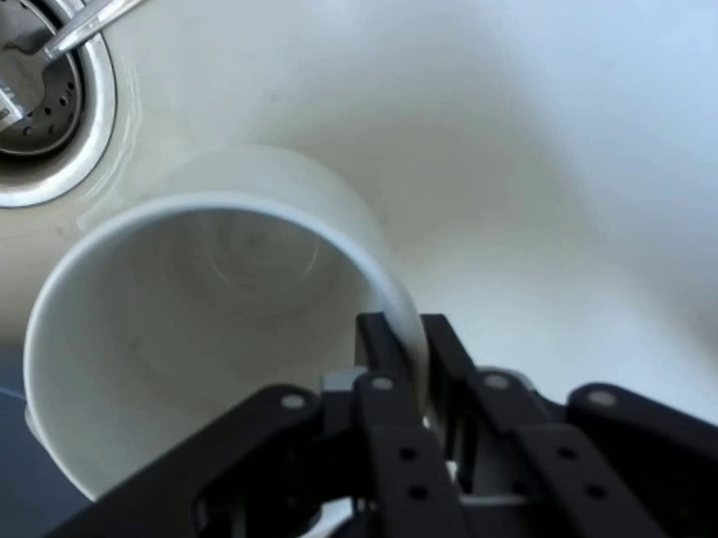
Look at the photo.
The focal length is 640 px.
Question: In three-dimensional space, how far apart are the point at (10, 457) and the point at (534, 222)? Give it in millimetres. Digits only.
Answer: 277

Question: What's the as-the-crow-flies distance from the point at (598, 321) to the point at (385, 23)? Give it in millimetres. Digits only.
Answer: 163

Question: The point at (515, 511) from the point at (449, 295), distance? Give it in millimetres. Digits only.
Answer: 211

